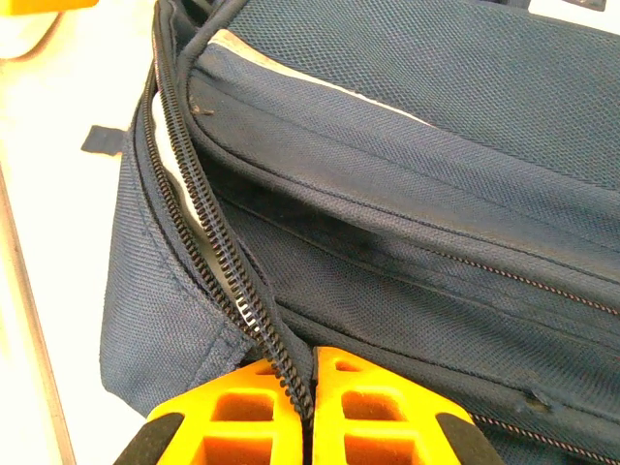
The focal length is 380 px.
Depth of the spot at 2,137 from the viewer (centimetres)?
33.4 cm

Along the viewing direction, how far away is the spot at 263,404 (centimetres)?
7.2 cm

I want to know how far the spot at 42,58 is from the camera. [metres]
0.351 m

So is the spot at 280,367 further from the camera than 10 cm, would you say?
no

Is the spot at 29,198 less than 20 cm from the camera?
no

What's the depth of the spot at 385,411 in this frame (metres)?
0.072 m

